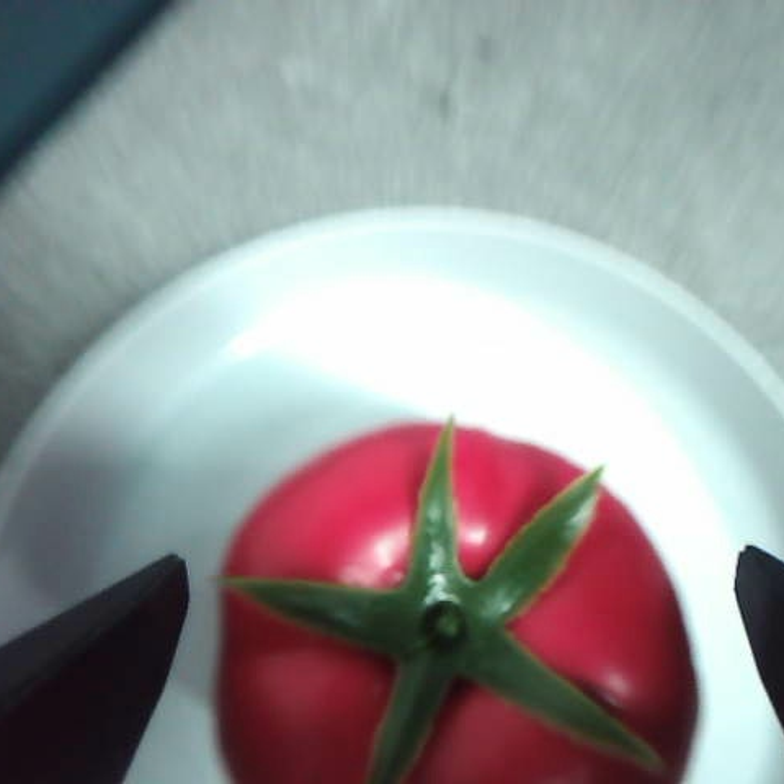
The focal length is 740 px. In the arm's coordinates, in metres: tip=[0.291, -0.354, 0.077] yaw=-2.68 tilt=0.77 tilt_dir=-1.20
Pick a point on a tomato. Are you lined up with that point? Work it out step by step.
Tomato: pixel (453, 637)
Where the gripper would land if lowered vertically: (470, 570)
Gap right in the picture ≈ -0.004 m
Gap up in the picture ≈ -0.013 m
Picture right, in the arm's axes = (cos(yaw), sin(yaw)) = (cos(-2.68), sin(-2.68)) = (-0.895, -0.445)
Picture up, in the arm's axes = (-sin(yaw), cos(yaw)) = (0.445, -0.895)
Move = gap right × picture right + gap up × picture up = -0.004 × (-0.895, -0.445) + (-0.013) × (0.445, -0.895) = (-0.002, 0.013) m
Target = tip + move = (0.291, -0.354) + (-0.002, 0.013) = (0.289, -0.341) m
Distance to move = √((-0.002)² + 0.013²) = 0.013 m
Lined up (within 0.02 m)? 0.013 < 0.02, so yes
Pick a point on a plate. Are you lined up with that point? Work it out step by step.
Plate: pixel (126, 425)
Where the gripper would land if lowered vertically: (470, 570)
Gap right in the picture ≈ -0.072 m
Gap up in the picture ≈ 0.037 m
Picture right, in the arm's axes = (cos(yaw), sin(yaw)) = (cos(-2.68), sin(-2.68)) = (-0.895, -0.445)
Picture up, in the arm's axes = (-sin(yaw), cos(yaw)) = (0.445, -0.895)
Move = gap right × picture right + gap up × picture up = -0.072 × (-0.895, -0.445) + 0.037 × (0.445, -0.895) = (0.081, -0.001) m
Target = tip + move = (0.291, -0.354) + (0.081, -0.001) = (0.372, -0.355) m
Distance to move = √(0.081² + (-0.001)²) = 0.081 m
Lined up (within 0.02 m)? 0.081 ≥ 0.02, so no
